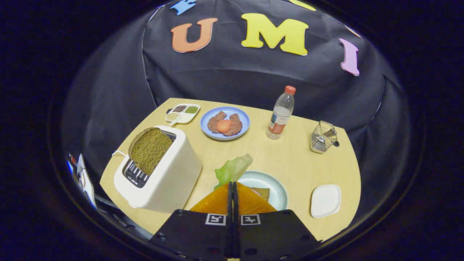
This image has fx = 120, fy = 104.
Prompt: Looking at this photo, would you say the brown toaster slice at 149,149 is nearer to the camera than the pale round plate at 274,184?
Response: Yes

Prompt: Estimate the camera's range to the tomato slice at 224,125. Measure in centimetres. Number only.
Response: 43.7

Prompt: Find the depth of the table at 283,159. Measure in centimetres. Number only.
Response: 36.6

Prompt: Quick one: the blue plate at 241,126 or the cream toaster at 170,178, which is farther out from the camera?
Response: blue plate

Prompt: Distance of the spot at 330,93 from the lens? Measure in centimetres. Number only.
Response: 49.0

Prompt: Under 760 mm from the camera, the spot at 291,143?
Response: Yes

